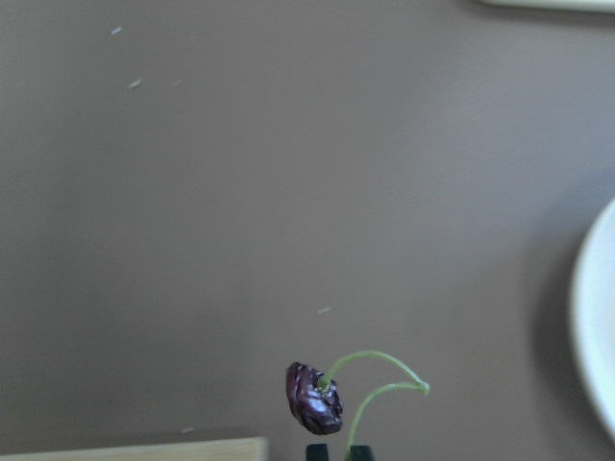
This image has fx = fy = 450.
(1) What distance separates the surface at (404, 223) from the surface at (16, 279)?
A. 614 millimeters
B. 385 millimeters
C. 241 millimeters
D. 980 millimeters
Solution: C
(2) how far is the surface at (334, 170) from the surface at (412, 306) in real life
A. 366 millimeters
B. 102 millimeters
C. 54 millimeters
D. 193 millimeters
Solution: B
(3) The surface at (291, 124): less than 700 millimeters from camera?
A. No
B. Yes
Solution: B
